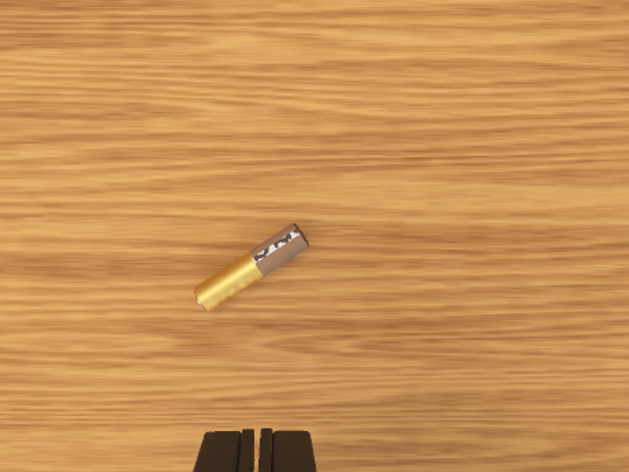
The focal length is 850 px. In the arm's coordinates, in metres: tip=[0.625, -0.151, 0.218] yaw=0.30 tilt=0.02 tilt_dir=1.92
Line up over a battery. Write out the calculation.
Battery: at (250, 267)
Going straight down, the gripper lands at: (272, 247)
Offset right in the picture ~ -0.008 m
Offset up in the picture ~ -0.006 m
Picture right, in the arm's axes = (cos(yaw), sin(yaw)) = (cos(0.30), sin(0.30)) = (0.955, 0.296)
Picture up, in the arm's axes = (-sin(yaw), cos(yaw)) = (-0.296, 0.955)
Move = offset right * picture right + offset up * picture up = -0.008 * (0.955, 0.296) + (-0.006) * (-0.296, 0.955) = (-0.006, -0.008) m
Target = tip + move = (0.625, -0.151) + (-0.006, -0.008) = (0.619, -0.159) m
Length of the move = sqrt((-0.006)**2 + (-0.008)**2) = 0.010 m
Lined up to begin with (within 0.02 m)? 0.010 < 0.02, so yes
